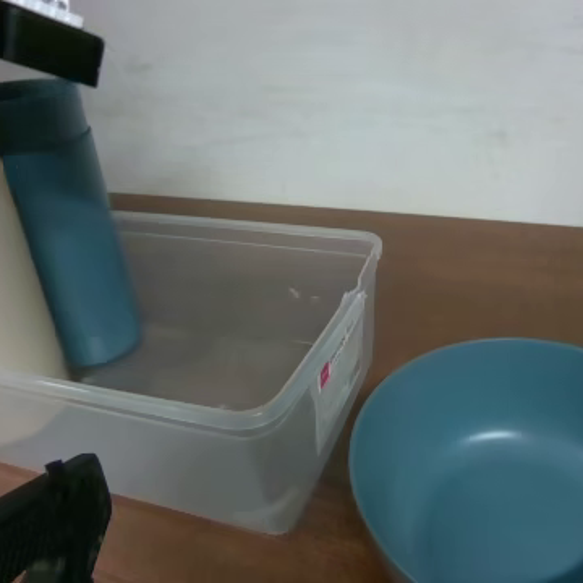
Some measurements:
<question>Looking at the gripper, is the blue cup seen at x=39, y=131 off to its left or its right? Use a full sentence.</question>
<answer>Horizontally, the blue cup seen at x=39, y=131 is offset from the gripper to the left.</answer>
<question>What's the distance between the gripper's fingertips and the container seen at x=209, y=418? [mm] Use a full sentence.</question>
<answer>From the fingertips, the distance to the container seen at x=209, y=418 comes to 145 mm.</answer>
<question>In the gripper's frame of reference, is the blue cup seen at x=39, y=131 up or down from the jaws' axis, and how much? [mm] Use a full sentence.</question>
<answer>The gripper's vertical error to the blue cup seen at x=39, y=131, expressed in its own frame, is 28 mm up.</answer>
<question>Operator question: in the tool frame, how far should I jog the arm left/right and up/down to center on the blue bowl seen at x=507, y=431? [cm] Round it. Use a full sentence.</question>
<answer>To line the gripper up with the blue bowl seen at x=507, y=431 in its own frame, it should move 9 cm right and 13 cm down.</answer>
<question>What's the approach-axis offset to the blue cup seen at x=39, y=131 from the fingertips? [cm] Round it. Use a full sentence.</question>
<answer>Ignoring sideways offset, the blue cup seen at x=39, y=131 is ahead of the fingertips along the gripper's pointing direction by 25 cm.</answer>
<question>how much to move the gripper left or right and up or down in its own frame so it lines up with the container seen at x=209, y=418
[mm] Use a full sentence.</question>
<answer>The sideways and vertical offset from the gripper's axis to the container seen at x=209, y=418 is 65 mm left and 71 mm down.</answer>
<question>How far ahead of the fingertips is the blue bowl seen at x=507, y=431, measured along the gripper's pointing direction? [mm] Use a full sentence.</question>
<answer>Along the gripper's pointing direction, the blue bowl seen at x=507, y=431 lies ahead of the fingertips by 176 mm.</answer>
